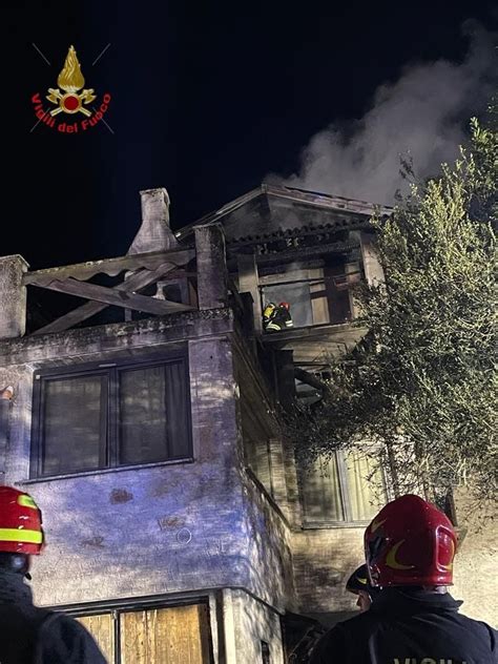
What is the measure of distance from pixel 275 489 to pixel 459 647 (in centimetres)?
1235

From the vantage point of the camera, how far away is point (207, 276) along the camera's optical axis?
11969 mm

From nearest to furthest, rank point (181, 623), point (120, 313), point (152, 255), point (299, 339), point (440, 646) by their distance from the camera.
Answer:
point (440, 646), point (181, 623), point (152, 255), point (299, 339), point (120, 313)

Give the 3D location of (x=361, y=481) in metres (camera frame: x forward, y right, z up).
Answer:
(15.88, 2.15, -2.85)

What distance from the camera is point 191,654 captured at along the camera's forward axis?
9852mm

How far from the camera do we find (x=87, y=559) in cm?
1058

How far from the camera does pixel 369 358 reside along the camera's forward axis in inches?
542

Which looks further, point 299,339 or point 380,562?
point 299,339

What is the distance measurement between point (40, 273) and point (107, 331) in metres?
1.75

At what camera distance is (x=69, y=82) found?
17516 millimetres

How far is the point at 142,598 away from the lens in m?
10.3

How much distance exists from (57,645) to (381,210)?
49.2 ft

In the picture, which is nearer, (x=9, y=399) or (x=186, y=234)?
(x=9, y=399)

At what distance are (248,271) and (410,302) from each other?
618cm

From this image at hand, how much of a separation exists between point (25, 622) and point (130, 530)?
808cm

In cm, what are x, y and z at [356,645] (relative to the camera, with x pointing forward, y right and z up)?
(293, 38, -110)

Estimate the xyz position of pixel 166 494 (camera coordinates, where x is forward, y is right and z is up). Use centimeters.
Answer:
(1072, -106, -208)

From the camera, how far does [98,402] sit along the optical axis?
11.9 metres

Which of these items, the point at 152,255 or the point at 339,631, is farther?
the point at 152,255

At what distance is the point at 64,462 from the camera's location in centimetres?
1158

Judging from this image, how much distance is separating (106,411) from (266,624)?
3.70 metres

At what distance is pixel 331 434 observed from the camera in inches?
582

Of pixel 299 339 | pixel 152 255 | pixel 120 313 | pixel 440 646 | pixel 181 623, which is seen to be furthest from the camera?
pixel 120 313
